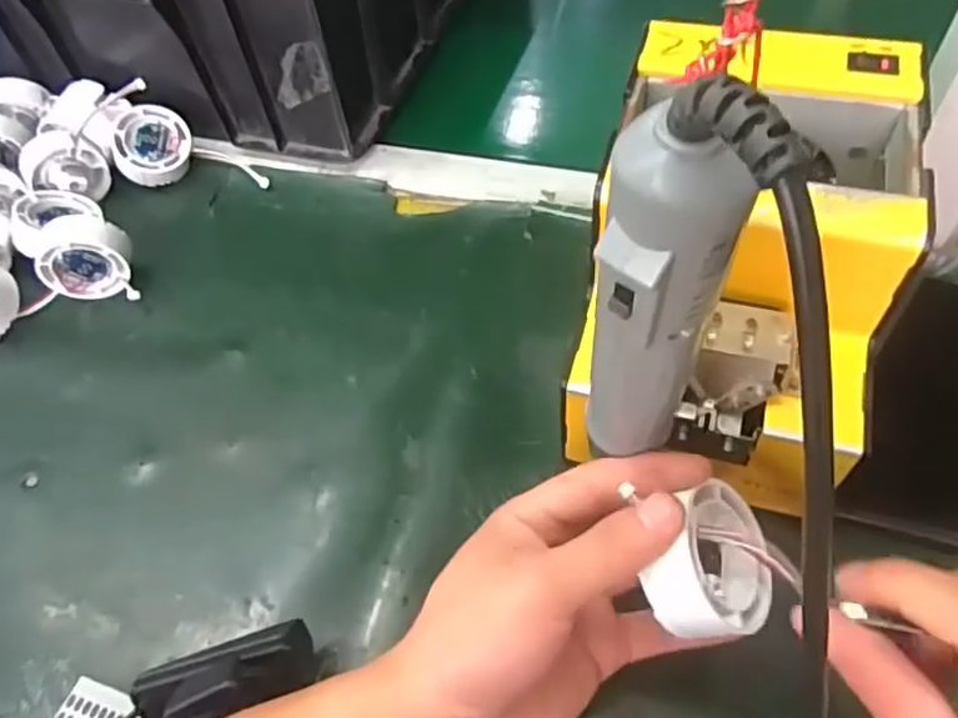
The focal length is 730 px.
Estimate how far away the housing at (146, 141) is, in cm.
55.2
